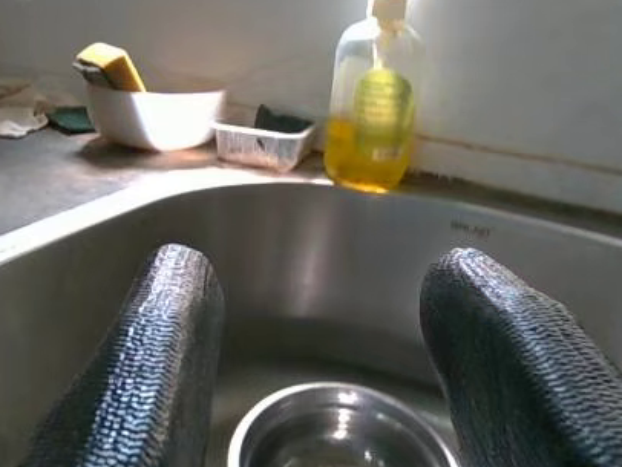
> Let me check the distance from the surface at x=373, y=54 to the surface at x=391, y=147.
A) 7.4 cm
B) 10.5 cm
A) 7.4 cm
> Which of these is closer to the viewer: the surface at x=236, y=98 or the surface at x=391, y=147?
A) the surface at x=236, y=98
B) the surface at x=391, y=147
B) the surface at x=391, y=147
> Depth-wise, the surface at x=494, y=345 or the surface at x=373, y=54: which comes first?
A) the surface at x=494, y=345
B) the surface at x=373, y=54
A) the surface at x=494, y=345
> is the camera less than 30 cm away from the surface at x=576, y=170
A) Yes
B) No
B) No
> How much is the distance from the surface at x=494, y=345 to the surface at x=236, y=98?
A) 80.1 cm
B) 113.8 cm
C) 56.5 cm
C) 56.5 cm
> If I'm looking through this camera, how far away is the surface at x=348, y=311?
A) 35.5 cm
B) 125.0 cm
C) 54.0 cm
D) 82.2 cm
C) 54.0 cm
